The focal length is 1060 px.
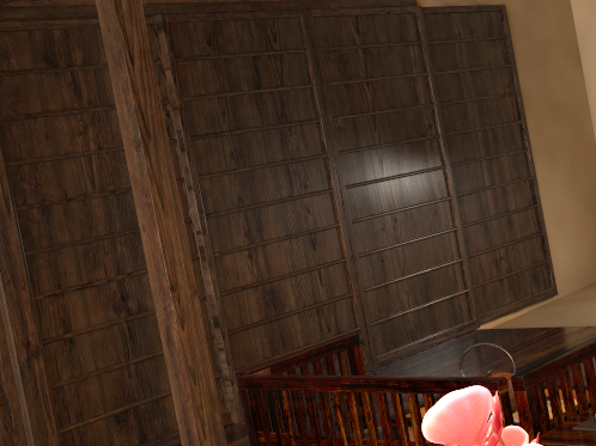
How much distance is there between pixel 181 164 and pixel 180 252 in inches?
62.5

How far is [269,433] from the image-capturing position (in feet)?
11.6

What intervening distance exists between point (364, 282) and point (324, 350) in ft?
6.59

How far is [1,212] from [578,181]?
14.4 ft

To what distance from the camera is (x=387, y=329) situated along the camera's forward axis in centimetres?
594

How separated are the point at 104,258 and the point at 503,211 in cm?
296

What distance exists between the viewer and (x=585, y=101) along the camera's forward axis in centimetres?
762

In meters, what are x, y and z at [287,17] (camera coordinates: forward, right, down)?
(5.64, -0.05, -1.10)

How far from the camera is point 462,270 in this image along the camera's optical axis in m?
6.42

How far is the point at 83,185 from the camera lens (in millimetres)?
4814

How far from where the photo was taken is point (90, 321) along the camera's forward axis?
4.78 meters

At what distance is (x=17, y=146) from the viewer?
4.62 m

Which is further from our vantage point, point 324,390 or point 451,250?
point 451,250

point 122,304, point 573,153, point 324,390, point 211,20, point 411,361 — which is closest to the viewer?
point 324,390

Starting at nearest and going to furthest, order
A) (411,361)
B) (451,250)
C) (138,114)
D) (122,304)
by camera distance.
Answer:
1. (138,114)
2. (122,304)
3. (411,361)
4. (451,250)

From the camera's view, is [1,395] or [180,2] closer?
[1,395]

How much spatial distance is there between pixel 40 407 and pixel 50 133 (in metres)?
1.18

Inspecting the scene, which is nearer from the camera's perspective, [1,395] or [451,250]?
[1,395]

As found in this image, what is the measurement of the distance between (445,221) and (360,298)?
35.0 inches

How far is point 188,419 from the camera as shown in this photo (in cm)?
363

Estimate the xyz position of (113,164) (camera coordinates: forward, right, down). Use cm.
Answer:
(493, -84, -27)

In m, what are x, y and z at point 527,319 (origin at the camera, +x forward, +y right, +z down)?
(6.65, 1.45, 0.62)

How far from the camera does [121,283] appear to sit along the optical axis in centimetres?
490
